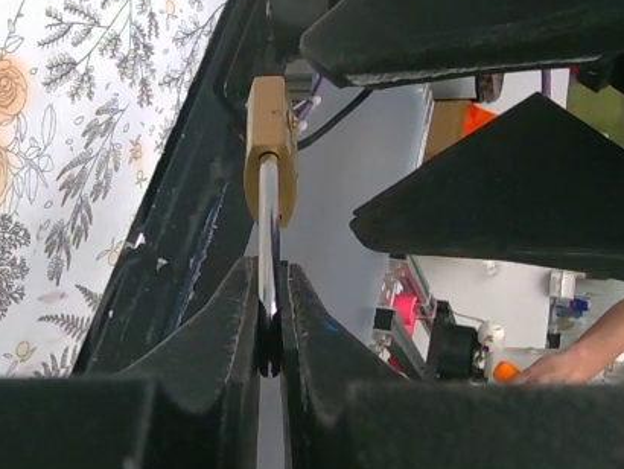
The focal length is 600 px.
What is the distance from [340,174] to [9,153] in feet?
1.42

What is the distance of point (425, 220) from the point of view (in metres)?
0.17

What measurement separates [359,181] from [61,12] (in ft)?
1.57

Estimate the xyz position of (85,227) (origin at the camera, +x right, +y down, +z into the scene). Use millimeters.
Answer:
(-122, -4, 316)

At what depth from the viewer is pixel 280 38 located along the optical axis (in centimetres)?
46.4

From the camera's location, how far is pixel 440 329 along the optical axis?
1074 millimetres

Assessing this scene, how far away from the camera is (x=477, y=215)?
172mm

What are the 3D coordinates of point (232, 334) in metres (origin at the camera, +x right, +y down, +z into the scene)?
(-0.013, 0.016, 0.095)

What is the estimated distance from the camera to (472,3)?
10.7 centimetres

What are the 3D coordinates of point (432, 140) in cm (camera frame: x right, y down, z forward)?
(46.6, -36.4, 232.3)

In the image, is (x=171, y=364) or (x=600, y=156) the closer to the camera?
(x=171, y=364)

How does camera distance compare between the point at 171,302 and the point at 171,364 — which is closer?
the point at 171,364

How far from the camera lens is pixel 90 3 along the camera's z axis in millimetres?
302

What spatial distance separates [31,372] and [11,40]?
16.1cm

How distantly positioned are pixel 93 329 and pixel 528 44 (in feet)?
0.97

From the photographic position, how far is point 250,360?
0.304 ft

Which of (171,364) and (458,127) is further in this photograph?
(458,127)

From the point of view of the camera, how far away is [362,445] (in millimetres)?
44

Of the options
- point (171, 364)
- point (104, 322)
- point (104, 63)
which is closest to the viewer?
point (171, 364)

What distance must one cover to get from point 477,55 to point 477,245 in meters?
0.07

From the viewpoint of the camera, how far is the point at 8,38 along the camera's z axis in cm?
25.9

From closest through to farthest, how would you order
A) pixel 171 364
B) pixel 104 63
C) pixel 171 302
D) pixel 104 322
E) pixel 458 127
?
pixel 171 364 < pixel 104 63 < pixel 104 322 < pixel 171 302 < pixel 458 127

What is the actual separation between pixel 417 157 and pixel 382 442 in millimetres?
958
